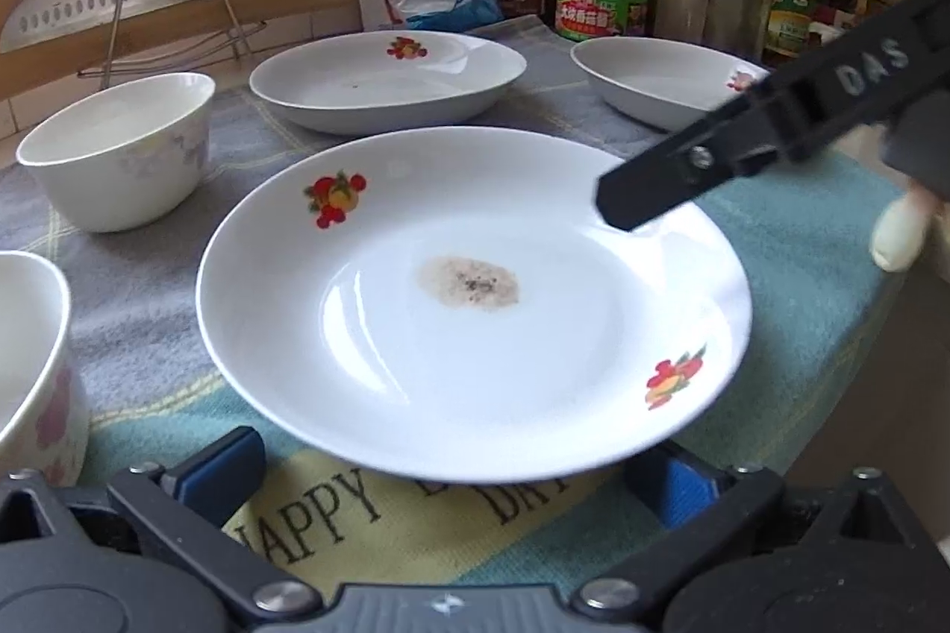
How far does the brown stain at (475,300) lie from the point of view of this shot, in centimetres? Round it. 20
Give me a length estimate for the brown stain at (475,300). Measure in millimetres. 38
